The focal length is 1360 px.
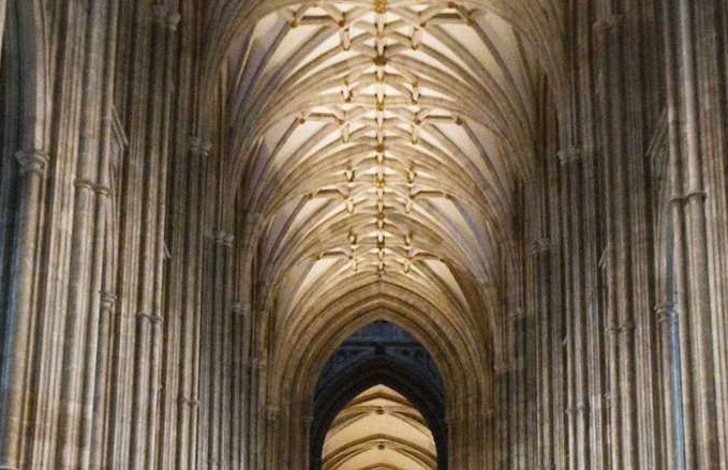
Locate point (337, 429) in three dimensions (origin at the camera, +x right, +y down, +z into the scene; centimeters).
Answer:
(-129, 941, 6523)

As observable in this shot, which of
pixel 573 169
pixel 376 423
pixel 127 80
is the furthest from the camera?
pixel 376 423

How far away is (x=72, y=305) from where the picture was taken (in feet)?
61.5

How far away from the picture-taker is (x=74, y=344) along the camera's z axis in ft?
61.0

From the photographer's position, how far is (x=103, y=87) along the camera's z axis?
20816 mm

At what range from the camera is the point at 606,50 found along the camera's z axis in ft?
87.3

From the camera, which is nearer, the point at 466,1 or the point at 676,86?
the point at 676,86

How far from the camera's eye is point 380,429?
218 feet

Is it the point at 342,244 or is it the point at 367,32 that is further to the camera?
the point at 342,244

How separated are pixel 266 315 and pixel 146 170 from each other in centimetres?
2413

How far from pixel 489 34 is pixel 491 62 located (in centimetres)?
90

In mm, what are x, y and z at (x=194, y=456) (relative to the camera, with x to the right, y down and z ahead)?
(-3893, 5101, 31110)

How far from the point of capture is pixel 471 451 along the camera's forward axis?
50.4 metres

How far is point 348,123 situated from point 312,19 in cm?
604

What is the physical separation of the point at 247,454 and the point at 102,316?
23.3 m

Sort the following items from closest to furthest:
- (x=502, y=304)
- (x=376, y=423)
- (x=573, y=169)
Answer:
(x=573, y=169), (x=502, y=304), (x=376, y=423)

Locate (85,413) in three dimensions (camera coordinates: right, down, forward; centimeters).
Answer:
(-383, 246, 1869)

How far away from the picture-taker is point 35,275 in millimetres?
17805

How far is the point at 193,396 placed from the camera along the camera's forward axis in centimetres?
3052

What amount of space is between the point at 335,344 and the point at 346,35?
18616 millimetres

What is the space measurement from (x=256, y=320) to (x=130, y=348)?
79.9 ft

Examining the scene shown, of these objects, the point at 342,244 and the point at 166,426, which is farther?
the point at 342,244

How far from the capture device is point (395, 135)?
44.4 meters
